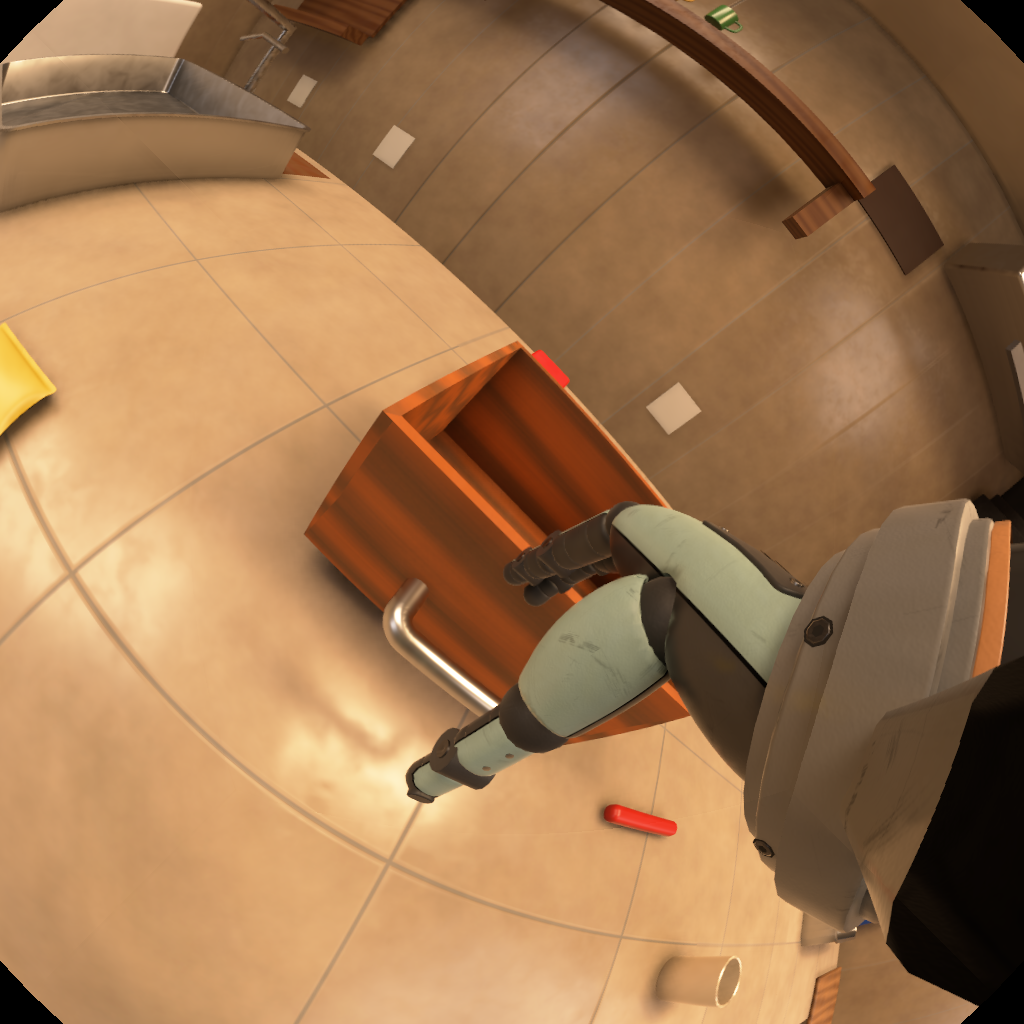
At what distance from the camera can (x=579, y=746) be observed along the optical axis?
1.270ft

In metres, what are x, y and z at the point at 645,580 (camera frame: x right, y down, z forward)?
(0.028, 0.015, 0.083)

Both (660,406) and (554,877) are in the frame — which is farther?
(660,406)

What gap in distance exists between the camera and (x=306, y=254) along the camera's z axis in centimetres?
50.3

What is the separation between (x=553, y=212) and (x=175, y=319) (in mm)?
1322

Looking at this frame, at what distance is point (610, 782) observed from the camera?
38.4cm

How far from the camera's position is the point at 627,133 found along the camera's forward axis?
928 mm

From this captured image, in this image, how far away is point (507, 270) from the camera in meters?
1.345

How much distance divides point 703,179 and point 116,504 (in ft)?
5.305

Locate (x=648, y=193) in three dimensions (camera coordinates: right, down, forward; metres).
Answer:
(0.459, -1.071, 1.035)

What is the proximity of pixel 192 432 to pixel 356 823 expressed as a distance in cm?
33.6

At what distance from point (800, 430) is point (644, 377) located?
0.649 metres

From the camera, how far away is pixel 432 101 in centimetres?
100.6

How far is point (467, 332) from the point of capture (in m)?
0.706

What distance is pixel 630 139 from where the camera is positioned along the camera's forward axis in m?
0.938

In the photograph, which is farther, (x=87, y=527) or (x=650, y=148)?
(x=650, y=148)

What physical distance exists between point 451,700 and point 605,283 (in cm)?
140.0

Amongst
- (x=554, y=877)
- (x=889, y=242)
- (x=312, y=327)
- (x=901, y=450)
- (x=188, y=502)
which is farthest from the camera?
(x=901, y=450)

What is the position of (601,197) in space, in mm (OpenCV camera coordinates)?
(307, -1077, 1095)

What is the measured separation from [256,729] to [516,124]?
1.743 metres

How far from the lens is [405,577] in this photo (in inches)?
10.35

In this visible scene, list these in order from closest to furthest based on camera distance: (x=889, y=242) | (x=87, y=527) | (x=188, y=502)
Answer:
(x=87, y=527)
(x=188, y=502)
(x=889, y=242)

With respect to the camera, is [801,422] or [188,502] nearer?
[188,502]
